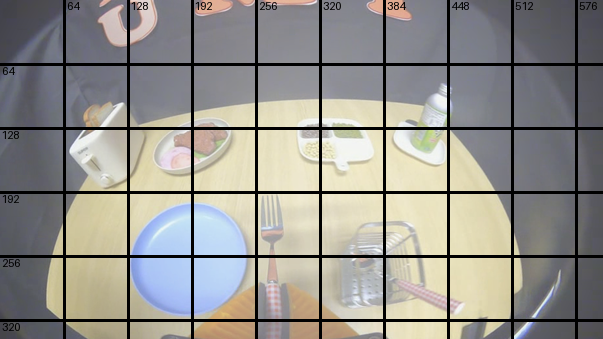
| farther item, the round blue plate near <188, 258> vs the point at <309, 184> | the point at <309, 184> |
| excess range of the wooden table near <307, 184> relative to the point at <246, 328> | 319 millimeters |
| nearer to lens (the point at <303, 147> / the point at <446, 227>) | the point at <446, 227> |
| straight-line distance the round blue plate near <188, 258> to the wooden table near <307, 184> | 251 millimeters |
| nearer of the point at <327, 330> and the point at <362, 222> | the point at <327, 330> |
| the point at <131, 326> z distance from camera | 162 millimeters |
